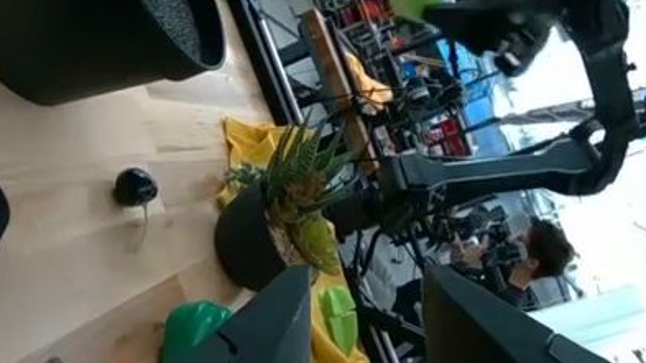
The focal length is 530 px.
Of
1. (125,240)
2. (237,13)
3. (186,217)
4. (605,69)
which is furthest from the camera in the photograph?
(237,13)

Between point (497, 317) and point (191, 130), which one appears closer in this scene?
point (497, 317)

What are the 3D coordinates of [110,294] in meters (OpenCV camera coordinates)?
(-0.119, 0.064, 0.298)

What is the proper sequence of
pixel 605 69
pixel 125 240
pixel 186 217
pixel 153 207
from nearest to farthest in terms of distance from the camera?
pixel 125 240 → pixel 153 207 → pixel 186 217 → pixel 605 69

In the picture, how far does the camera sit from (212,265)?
42.6 cm

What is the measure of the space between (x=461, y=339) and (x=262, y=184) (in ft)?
1.182

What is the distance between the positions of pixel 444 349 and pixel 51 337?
22.2 cm

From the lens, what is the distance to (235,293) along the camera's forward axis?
1.460ft

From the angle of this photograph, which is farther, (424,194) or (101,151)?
(424,194)

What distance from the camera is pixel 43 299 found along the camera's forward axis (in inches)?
9.91

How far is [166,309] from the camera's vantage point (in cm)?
34.4

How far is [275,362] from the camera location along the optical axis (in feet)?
0.216

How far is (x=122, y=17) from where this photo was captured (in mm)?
241

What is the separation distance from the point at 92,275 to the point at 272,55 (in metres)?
0.583

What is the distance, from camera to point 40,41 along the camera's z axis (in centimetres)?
25.9

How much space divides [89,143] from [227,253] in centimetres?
14.6

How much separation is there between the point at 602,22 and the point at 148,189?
449 mm

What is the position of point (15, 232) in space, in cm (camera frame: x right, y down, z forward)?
(-14.6, 2.4, 25.1)

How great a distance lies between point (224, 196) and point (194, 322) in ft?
0.620

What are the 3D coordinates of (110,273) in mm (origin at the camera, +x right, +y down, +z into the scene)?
(-122, 53, 305)

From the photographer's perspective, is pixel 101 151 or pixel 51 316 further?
pixel 101 151

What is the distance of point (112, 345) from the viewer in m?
0.284

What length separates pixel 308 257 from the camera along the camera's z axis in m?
0.441
